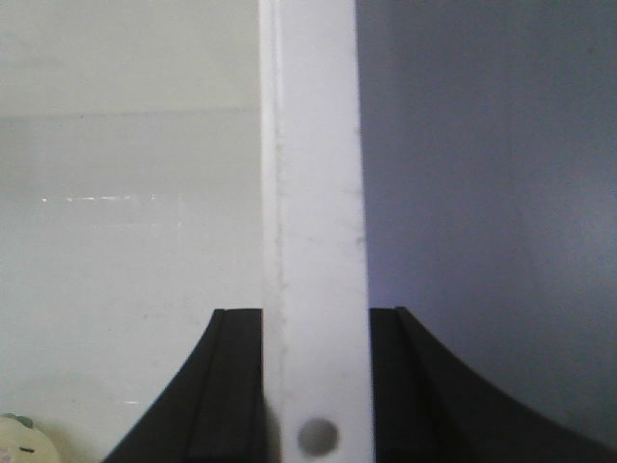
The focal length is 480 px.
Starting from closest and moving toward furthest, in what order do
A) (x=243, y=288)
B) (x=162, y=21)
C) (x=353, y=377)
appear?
1. (x=353, y=377)
2. (x=162, y=21)
3. (x=243, y=288)

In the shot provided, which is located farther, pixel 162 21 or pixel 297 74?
pixel 162 21

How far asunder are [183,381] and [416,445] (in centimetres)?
4.1

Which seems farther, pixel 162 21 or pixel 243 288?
pixel 243 288

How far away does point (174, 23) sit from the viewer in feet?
0.703

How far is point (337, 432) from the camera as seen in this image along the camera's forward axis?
2.58 inches

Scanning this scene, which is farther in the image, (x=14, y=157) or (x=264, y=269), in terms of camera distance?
(x=14, y=157)

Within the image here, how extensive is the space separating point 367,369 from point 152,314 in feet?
0.877

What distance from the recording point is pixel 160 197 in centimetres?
32.4

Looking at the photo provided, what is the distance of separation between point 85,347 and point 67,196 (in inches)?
4.06

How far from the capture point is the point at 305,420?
0.216 ft

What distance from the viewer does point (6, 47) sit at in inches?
8.98

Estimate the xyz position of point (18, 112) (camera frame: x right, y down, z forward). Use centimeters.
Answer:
(-19.9, -7.1, 33.1)

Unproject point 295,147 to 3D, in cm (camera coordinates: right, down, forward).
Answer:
(-0.2, -1.1, 7.6)

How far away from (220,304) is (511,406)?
0.826 ft

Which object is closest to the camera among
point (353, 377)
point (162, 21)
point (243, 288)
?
point (353, 377)

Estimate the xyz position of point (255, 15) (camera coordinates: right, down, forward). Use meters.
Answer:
(-0.023, -0.090, 0.215)

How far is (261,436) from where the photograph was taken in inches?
3.03

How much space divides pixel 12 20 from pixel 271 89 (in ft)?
0.601

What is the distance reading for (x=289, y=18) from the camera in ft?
0.264

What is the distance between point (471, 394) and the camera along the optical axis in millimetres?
79

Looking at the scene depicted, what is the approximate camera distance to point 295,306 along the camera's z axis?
71mm

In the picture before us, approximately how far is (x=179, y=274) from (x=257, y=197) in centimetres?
7.2
